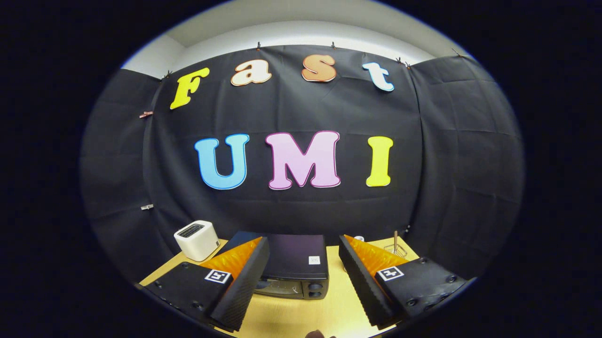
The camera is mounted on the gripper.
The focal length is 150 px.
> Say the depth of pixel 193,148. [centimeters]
~70.9 cm
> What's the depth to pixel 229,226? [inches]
~31.3 in
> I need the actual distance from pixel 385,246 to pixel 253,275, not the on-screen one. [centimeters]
~69.6 cm
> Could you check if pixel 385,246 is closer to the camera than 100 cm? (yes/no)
yes
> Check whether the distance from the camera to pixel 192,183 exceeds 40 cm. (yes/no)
yes
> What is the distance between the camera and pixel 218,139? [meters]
~0.722 m
